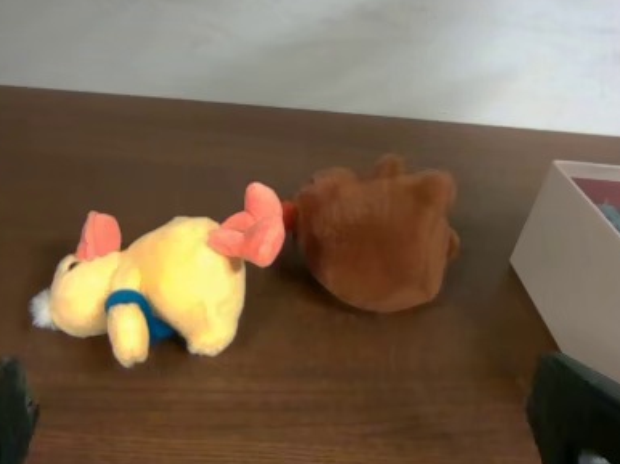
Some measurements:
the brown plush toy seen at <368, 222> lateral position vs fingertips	right: 5.1 centimeters
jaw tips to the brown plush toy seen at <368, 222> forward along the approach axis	21.8 centimeters
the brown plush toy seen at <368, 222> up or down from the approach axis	down
